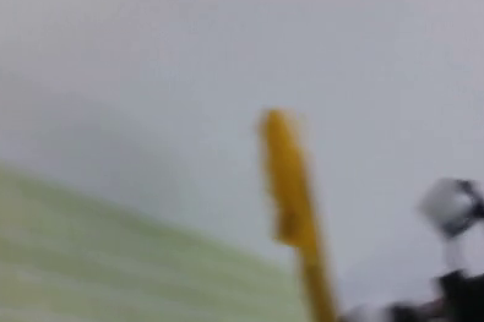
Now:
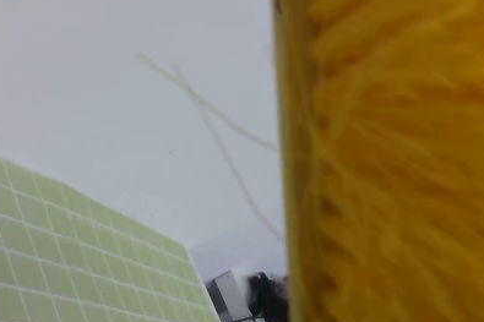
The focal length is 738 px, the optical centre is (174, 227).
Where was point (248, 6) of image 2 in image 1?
[327, 71]
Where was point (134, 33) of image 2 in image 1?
[221, 112]
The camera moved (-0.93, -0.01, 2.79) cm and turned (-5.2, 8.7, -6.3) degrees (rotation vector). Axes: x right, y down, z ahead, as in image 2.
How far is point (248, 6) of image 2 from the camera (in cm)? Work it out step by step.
Match in image 1: (327, 71)
Lens distortion: small
Without the rotation = (327, 71) rotated by (5.2, -8.7, 6.3) degrees = (235, 15)
Parallax in x = 235 − 248 = -13 px
Pixels from centre = 235 − 174 = 61 px
Depth = (focal length × move right − pixels from centre × move ahead) / parallax = (738 × (-0.93) − 61 × 2.79) / (-13) = (-686.34 − 170.19) / (-13) = -856.53 / (-13) = 65.9 cm
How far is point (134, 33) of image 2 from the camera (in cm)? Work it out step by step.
Match in image 1: (221, 112)
Lens distortion: small
Without the rotation = (221, 112) rotated by (5.2, -8.7, 6.3) degrees = (125, 42)
Parallax in x = 125 − 134 = -9 px, too small to triangulate
Estimated depth ≈ 64.9 cm
